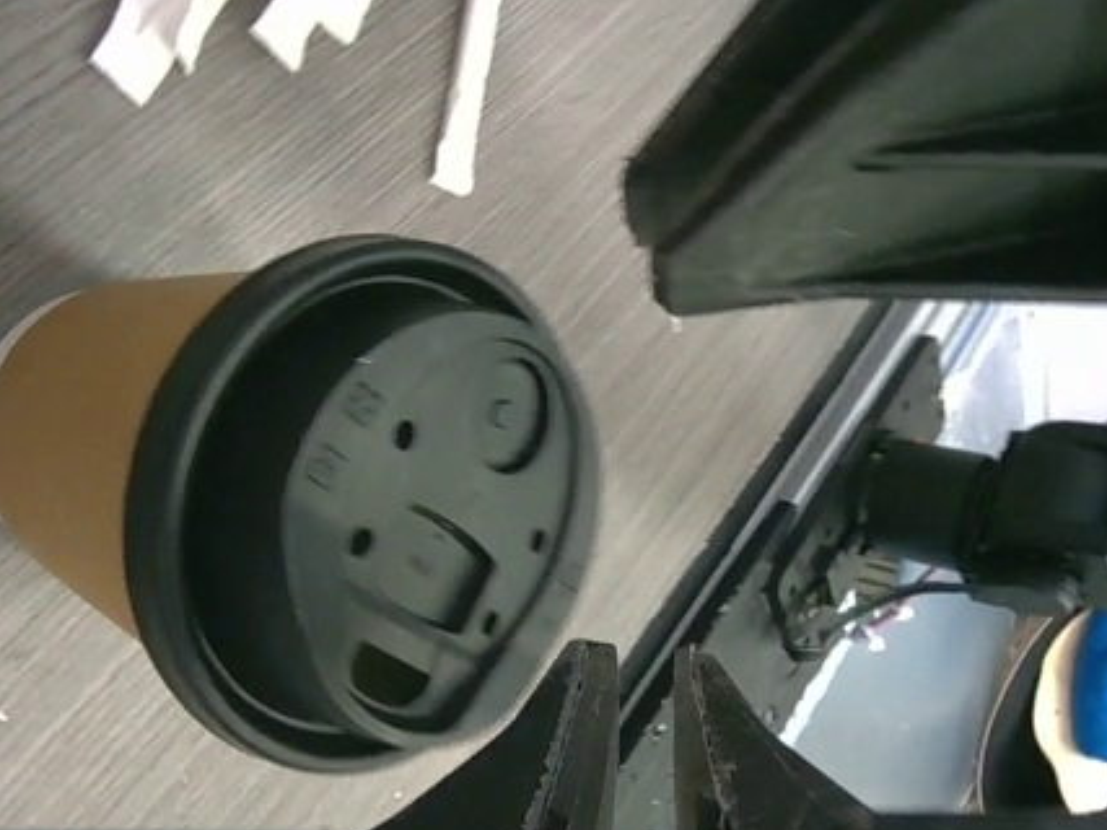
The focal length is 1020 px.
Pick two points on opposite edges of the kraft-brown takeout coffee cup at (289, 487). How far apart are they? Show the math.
True size ~ 7.8 cm
Edge pixels: (248, 272), (343, 769)
Size in pixels = sqrt((343 - 248)**2 + (769 - 272)**2) = 506 px
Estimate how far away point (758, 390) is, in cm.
44.4
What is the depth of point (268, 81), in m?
0.23
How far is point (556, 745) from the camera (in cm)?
10.1
